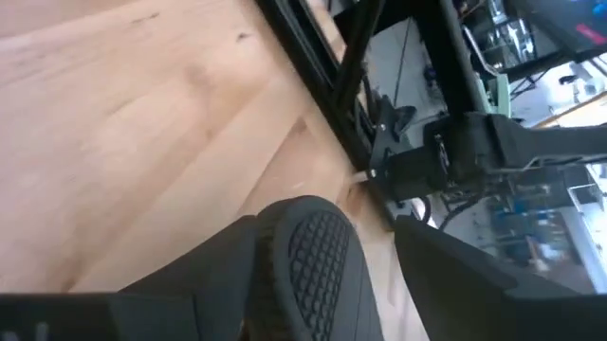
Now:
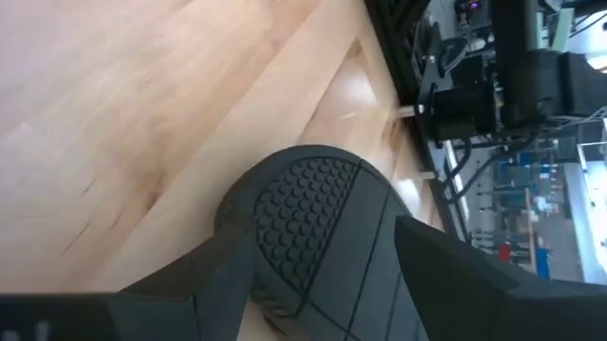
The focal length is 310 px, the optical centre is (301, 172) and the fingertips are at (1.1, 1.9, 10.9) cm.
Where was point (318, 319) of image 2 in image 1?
out of view
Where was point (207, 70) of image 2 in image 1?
[135, 163]
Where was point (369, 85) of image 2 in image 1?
[318, 157]
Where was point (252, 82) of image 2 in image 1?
[183, 170]
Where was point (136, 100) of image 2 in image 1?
[60, 196]
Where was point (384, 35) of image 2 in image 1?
[328, 111]
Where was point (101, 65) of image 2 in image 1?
[28, 169]
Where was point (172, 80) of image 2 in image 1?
[99, 175]
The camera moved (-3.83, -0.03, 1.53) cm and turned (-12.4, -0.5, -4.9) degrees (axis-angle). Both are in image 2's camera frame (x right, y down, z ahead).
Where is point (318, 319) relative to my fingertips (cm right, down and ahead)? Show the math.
Same point in image 1: out of view, so can't triangulate
Estimated depth ≈ 11.8 cm
Right of the camera = (x - centre x) · depth / focal length = (318 - 301) · 11.8 / 310 = 0.6 cm
Down from the camera = (y - centre y) · depth / focal length = (319 - 172) · 11.8 / 310 = 5.6 cm
From the fingertips = (right, down, depth) - fingertips = (0.6, 5.6, 11.8) - (1.1, 1.9, 10.9) = (-0.5, 3.7, 0.9) cm
Would closing now pinch that exact spot? no
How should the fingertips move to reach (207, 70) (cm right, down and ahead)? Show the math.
Same point in image 1: (135, 163)
Lens distortion: small
Without the rotation = (135, 163) rotated by (12.4, 0.5, 4.9) degrees = (137, 80)
Shift in x = 137 - 207 = -70 px
Pixels from centre = 137 - 301 = -164 px
Depth = (focal length · move right - pixels from centre · move ahead) / shift = (310 · (-3.83) - (-164) · 1.53) / (-70) = (-1187.3 - (-250.92)) / (-70) = -936.38 / (-70) = 13.4 cm
Right of the camera = (x - centre x) · depth / focal length = (207 - 301) · 13.4 / 310 = -4.1 cm
Down from the camera = (y - centre y) · depth / focal length = (70 - 172) · 13.4 / 310 = -4.4 cm
From the fingertips = (right, down, depth) - fingertips = (-4.1, -4.4, 13.4) - (1.1, 1.9, 10.9) = (-5.2, -6.3, 2.5) cm
Would closing now pinch that exact spot? no
